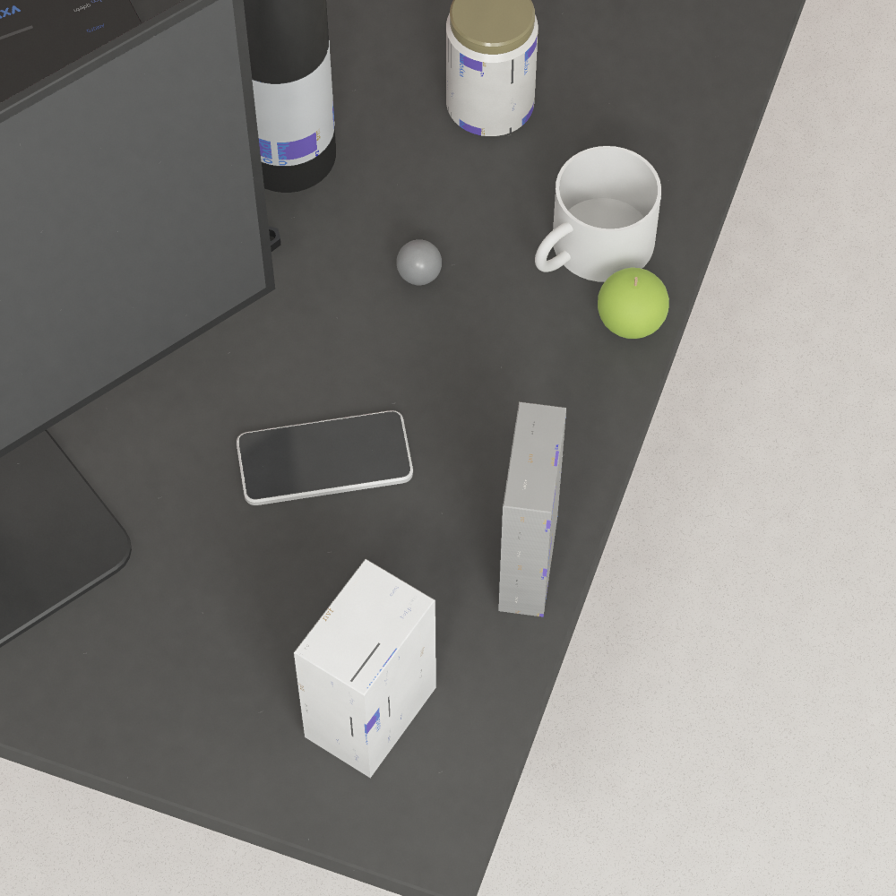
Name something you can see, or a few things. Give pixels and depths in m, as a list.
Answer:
- box (367, 667): 1.769 m
- ball (418, 262): 2.096 m

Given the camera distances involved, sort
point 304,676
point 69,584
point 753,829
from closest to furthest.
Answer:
point 304,676 < point 69,584 < point 753,829

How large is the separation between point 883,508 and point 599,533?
0.98m

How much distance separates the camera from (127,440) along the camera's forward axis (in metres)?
2.05

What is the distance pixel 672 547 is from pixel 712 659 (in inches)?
5.92

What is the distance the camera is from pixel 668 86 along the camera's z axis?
2.24 meters

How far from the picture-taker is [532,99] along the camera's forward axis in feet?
7.21

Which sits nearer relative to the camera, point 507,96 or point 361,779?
point 361,779

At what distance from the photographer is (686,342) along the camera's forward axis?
301.5 cm

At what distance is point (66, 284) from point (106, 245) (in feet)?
0.14

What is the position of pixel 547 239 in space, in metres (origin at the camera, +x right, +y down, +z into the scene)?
(0.085, -0.179, 2.073)

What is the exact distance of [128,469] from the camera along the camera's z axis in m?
2.03

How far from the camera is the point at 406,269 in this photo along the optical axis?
6.892 feet

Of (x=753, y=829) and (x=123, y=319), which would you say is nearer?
(x=123, y=319)

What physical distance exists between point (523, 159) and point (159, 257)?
1.561 feet

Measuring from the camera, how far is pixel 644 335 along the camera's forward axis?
2076 millimetres

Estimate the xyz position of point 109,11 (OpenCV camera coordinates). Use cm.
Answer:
(-31.0, -40.1, 221.9)

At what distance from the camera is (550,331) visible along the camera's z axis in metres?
2.10
